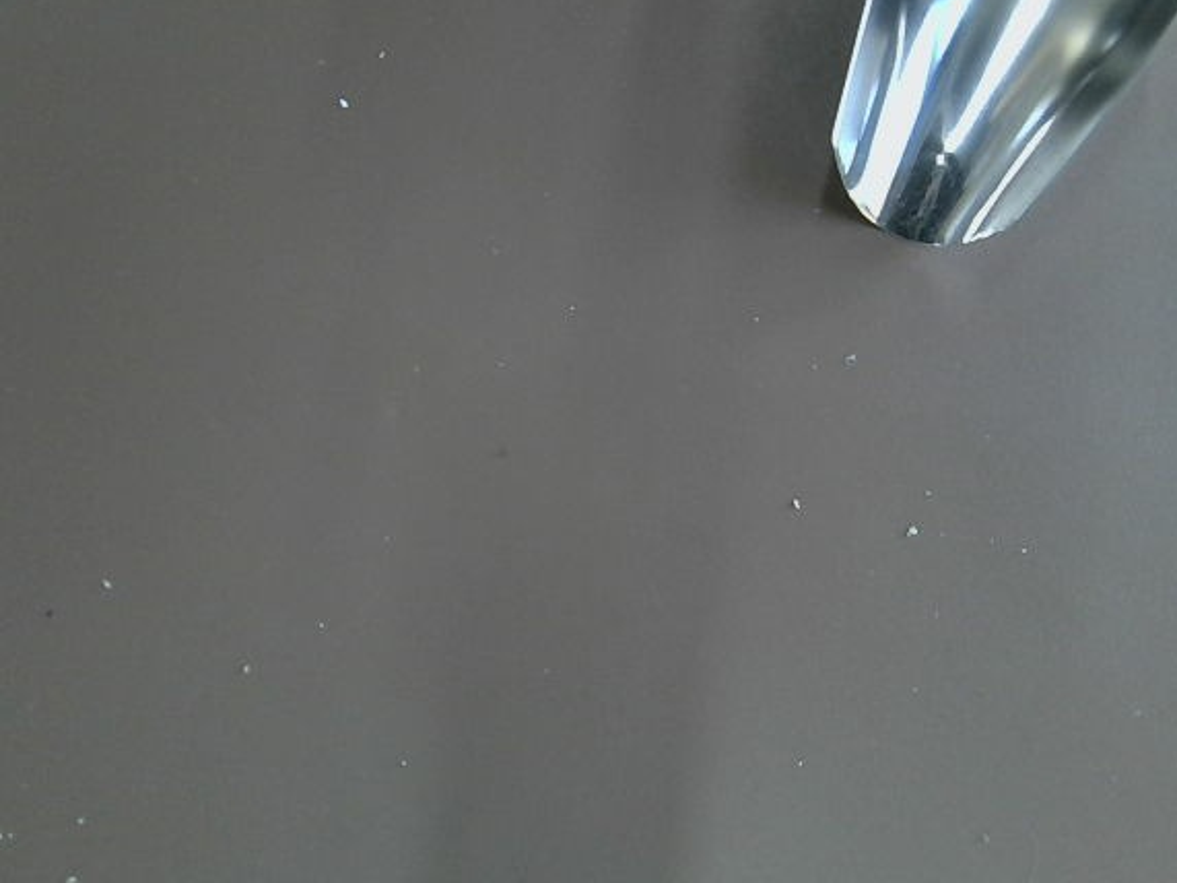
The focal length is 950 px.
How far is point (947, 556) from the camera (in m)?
0.32
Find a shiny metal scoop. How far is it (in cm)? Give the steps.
Location: (1013, 36)
Edges: (861, 13), (1128, 85)
Apparent size = √((1128 − 861)² + (85 − 13)²) = 277 px
Physical size ≈ 9.1 cm
Depth = focal length × physical size ÷ apparent size = 950 × 9.1 ÷ 277 = 31.2 cm
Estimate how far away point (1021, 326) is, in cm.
32.9
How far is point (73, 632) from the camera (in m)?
0.35
